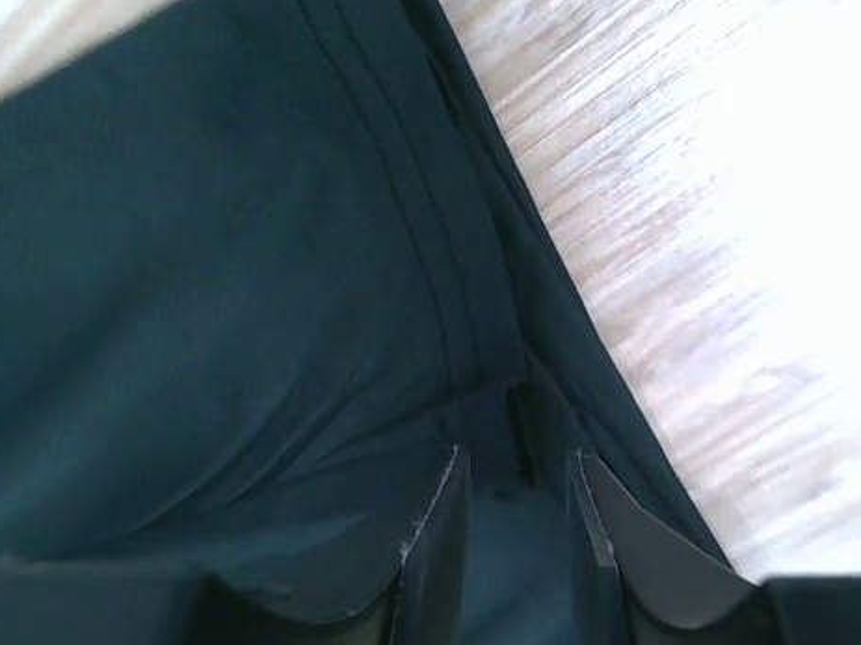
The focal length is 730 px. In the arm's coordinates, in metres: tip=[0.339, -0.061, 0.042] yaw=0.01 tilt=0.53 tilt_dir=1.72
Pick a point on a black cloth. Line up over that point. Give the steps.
Black cloth: at (246, 268)
Spot straight below the gripper: (526, 406)
Gap right in the picture ≈ -0.067 m
Gap up in the picture ≈ 0.034 m
Picture right, in the arm's axes = (cos(yaw), sin(yaw)) = (cos(0.01), sin(0.01)) = (1.000, 0.010)
Picture up, in the arm's axes = (-sin(yaw), cos(yaw)) = (-0.010, 1.000)
Move = gap right × picture right + gap up × picture up = -0.067 × (1.000, 0.010) + 0.034 × (-0.010, 1.000) = (-0.067, 0.033) m
Target = tip + move = (0.339, -0.061) + (-0.067, 0.033) = (0.272, -0.028) m
Length of the move = √((-0.067)² + 0.033²) = 0.075 m
Lined up already (within 0.02 m)? 0.075 ≥ 0.02, so no
